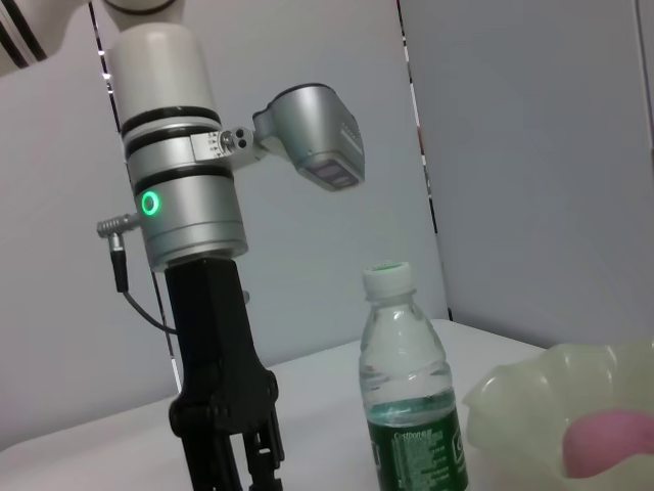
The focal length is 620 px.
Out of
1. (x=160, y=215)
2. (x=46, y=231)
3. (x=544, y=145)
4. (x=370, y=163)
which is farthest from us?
(x=370, y=163)

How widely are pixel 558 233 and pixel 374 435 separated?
1.214 ft

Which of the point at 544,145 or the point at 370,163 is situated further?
the point at 370,163

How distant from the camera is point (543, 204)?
67.7 centimetres

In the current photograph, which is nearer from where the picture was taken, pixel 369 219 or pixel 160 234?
pixel 160 234

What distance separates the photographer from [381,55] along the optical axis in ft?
2.84

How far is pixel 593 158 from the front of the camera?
59.6 centimetres

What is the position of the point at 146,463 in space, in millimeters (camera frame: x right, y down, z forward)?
(-181, 210, 605)

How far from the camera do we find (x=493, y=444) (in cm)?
40.8

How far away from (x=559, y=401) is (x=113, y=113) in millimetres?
591

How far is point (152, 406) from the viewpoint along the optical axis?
2.526 feet

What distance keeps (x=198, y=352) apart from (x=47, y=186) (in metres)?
0.47

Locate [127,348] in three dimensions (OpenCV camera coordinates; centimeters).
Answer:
(-26.1, 12.8, 78.5)

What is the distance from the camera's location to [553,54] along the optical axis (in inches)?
24.12

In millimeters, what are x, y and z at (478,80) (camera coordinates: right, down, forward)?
(171, -196, 733)

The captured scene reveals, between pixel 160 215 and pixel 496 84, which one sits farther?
pixel 496 84

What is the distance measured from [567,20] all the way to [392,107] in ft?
1.06

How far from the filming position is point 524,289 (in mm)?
742

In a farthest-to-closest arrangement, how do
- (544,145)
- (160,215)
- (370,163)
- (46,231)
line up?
(370,163) → (46,231) → (544,145) → (160,215)

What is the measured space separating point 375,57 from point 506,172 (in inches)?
10.47

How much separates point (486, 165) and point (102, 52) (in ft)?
1.59

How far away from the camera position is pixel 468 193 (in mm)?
811

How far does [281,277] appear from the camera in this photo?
0.84m
